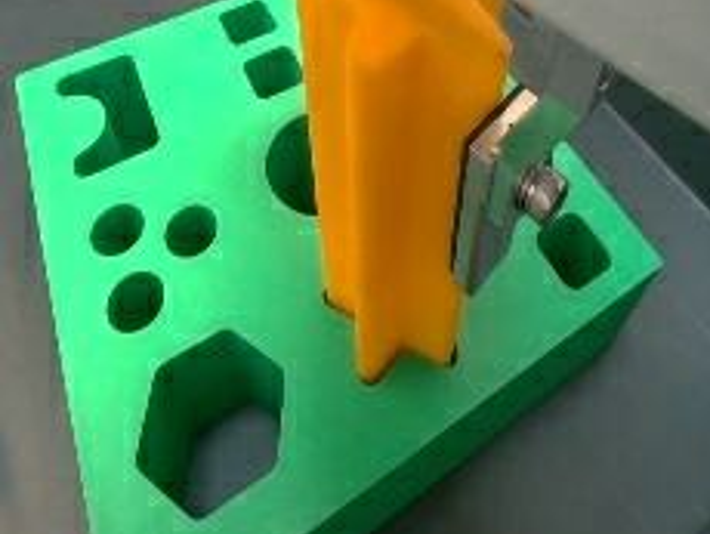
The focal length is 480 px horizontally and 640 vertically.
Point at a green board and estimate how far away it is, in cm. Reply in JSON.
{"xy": [171, 162], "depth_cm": 22.0}
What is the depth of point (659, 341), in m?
0.24
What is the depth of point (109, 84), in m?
0.26
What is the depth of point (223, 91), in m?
0.24
